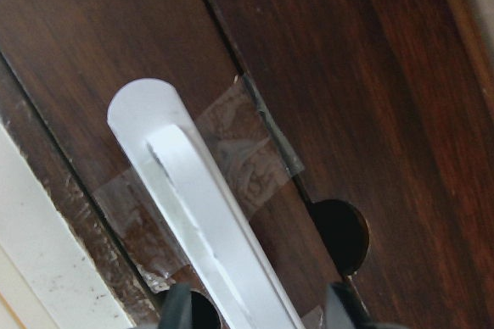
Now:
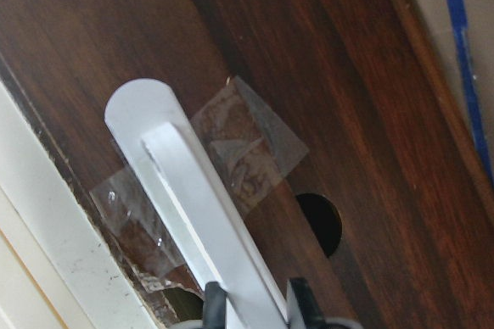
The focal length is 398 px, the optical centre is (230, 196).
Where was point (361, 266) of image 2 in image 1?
[389, 283]
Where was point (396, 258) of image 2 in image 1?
[429, 274]
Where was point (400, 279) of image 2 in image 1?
[431, 297]
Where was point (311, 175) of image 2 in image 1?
[336, 178]
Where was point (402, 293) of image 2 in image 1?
[433, 313]
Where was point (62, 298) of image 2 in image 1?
[38, 322]
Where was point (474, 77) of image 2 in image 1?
out of view
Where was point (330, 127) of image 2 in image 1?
[360, 121]
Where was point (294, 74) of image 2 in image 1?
[320, 56]
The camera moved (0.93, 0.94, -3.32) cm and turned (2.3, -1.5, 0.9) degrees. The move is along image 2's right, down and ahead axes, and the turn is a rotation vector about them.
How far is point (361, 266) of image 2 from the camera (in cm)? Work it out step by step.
Match in image 1: (389, 283)
Lens distortion: small
Corrected for the turn = (389, 283) rotated by (-2.3, 1.5, -0.9) degrees = (404, 298)
Disparity in x = 404 - 361 = 43 px
Pixels from centre = 404 - 230 = 174 px
Depth = (focal length * move right - pixels from centre * move ahead) / disparity = (398 * 0.93 - 174 * (-3.32)) / 43 = (370.14 - (-577.68)) / 43 = 947.82 / 43 = 22.0 cm
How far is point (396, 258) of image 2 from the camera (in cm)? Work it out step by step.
Match in image 1: (429, 274)
Lens distortion: small
Corrected for the turn = (429, 274) rotated by (-2.3, 1.5, -0.9) degrees = (445, 289)
Disparity in x = 445 - 396 = 49 px
Pixels from centre = 445 - 230 = 215 px
Depth = (focal length * move right - pixels from centre * move ahead) / disparity = (398 * 0.93 - 215 * (-3.32)) / 49 = (370.14 - (-713.8)) / 49 = 1083.94 / 49 = 22.1 cm
